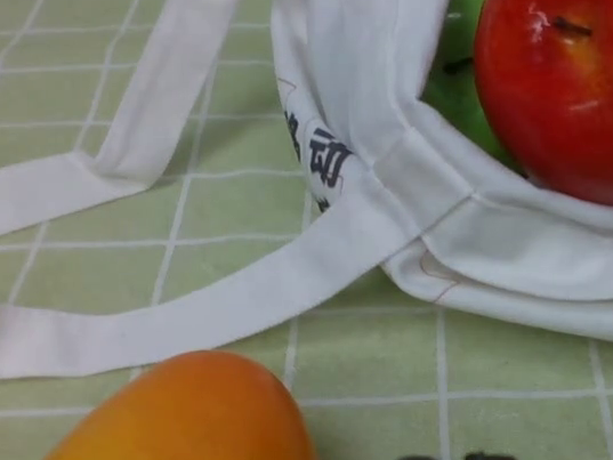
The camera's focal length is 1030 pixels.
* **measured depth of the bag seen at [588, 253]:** 28 centimetres.
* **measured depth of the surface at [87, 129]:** 43 centimetres.
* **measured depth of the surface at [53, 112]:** 44 centimetres.
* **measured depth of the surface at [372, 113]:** 29 centimetres.
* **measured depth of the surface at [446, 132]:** 28 centimetres.
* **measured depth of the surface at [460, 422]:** 30 centimetres.
